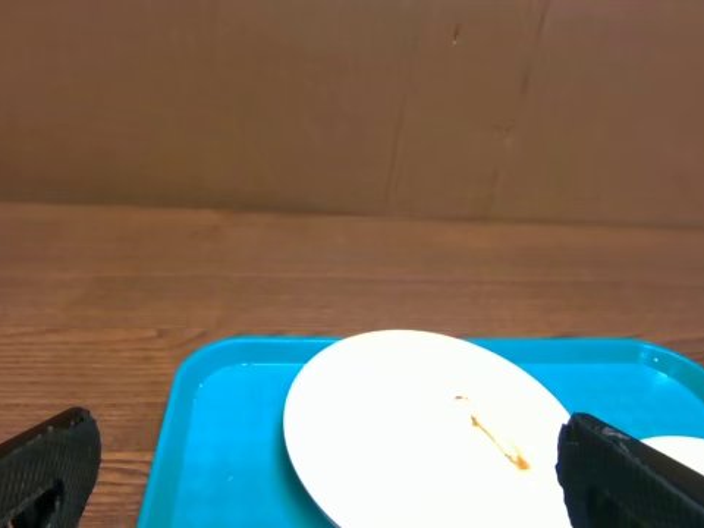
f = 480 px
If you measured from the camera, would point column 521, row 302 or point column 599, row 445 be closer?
That would be point column 599, row 445.

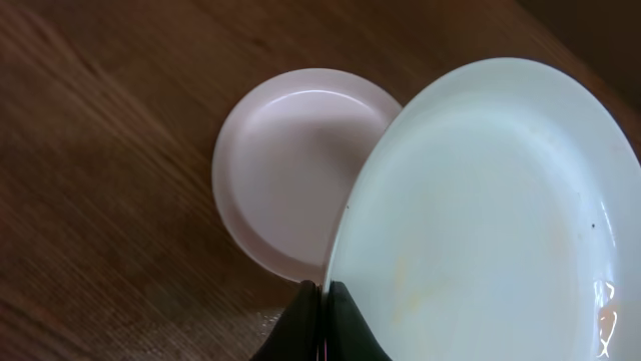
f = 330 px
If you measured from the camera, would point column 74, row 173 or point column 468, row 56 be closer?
That would be point column 74, row 173.

